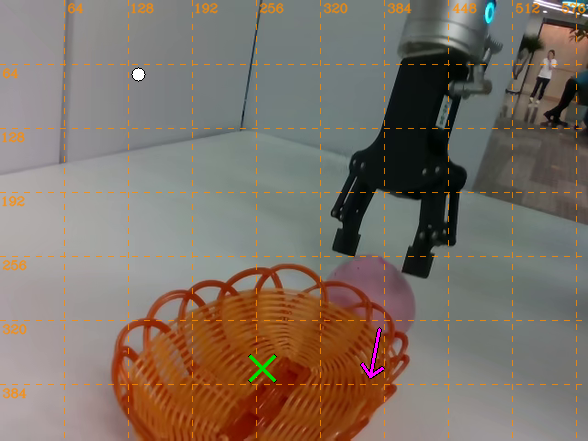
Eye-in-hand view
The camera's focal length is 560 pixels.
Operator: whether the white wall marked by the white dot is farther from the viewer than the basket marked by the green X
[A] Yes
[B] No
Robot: [A]
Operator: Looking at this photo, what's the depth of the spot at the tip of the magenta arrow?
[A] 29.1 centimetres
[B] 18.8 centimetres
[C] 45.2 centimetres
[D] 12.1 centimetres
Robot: [A]
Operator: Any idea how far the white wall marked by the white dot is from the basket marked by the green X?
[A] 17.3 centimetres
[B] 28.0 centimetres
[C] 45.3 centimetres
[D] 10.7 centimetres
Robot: [C]
